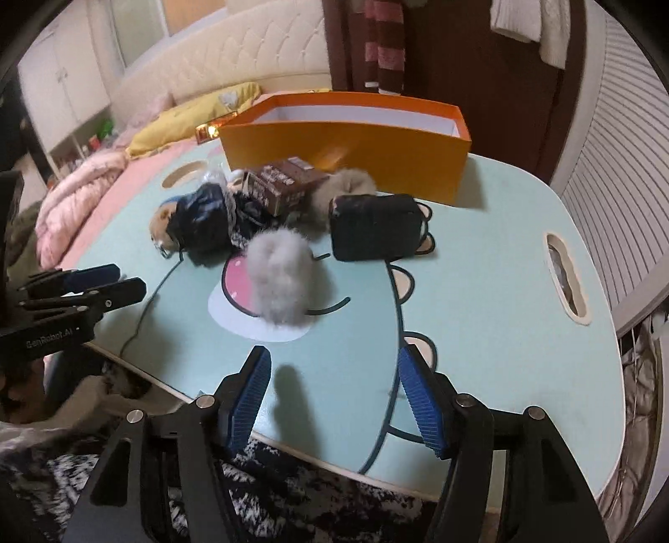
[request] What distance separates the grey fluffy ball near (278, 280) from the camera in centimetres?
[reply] 13.3 cm
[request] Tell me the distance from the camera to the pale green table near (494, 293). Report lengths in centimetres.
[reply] 15.3 cm
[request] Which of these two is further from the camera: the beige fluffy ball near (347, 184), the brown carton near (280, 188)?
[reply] The beige fluffy ball
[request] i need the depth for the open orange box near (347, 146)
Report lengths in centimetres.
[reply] 19.8 cm
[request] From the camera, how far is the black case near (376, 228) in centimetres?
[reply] 15.5 cm
